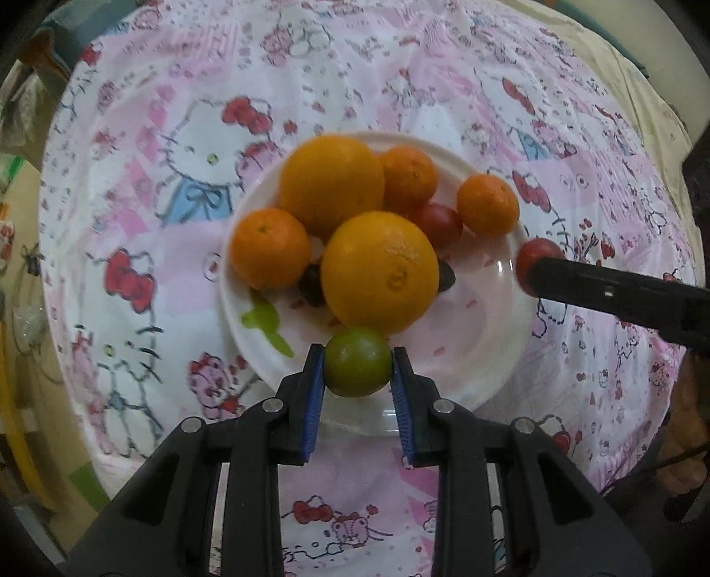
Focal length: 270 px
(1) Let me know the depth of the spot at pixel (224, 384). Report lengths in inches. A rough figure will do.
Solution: 5 in
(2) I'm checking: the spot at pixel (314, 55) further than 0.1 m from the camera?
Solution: yes
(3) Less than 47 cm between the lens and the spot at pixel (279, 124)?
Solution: yes
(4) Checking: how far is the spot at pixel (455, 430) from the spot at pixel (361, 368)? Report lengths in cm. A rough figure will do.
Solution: 5 cm
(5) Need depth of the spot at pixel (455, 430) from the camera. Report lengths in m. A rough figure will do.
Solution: 0.06 m
